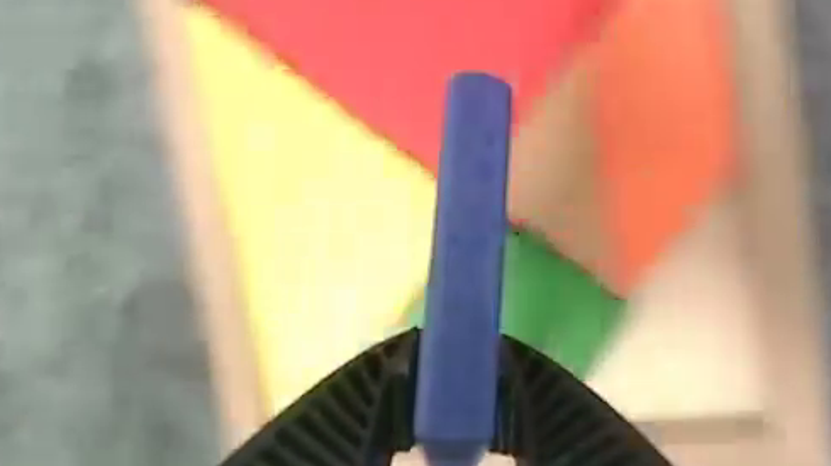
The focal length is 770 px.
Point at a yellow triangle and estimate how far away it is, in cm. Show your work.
Location: (328, 207)
Endpoints: (224, 210), (417, 166)
Size in the image = √((417 − 224)² + (210 − 166)²) = 198 px
Real size ≈ 4.4 cm
Distance = focal length × real size ÷ size in the image = 770 × 4.4 ÷ 198 = 17.1 cm
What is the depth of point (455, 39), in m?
0.154
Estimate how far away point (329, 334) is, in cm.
16.5
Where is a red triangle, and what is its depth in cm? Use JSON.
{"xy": [377, 21], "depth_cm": 15.6}
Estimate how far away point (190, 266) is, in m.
0.174
